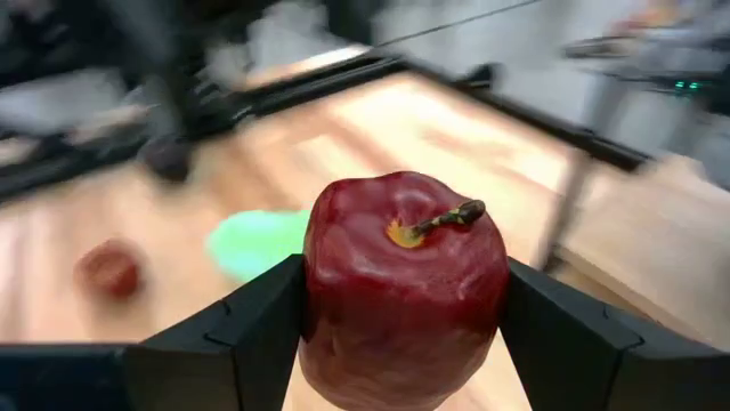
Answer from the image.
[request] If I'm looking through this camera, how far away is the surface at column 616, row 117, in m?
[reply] 2.288 m.
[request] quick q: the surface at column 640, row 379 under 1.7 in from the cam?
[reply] No.
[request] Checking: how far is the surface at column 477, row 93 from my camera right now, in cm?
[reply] 56.6 cm.
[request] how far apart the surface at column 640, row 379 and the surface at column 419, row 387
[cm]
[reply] 5.0 cm.
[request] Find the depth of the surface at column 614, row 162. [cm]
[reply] 42.9 cm.
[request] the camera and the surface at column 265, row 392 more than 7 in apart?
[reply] No.
